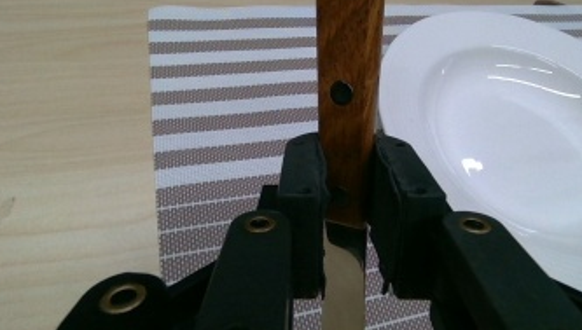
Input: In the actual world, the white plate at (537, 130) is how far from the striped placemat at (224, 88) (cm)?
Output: around 21.1 centimeters
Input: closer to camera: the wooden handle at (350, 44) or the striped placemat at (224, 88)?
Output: the wooden handle
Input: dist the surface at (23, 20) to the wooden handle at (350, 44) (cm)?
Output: around 27.2 centimeters
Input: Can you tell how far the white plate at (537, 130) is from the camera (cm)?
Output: around 24.6 centimeters
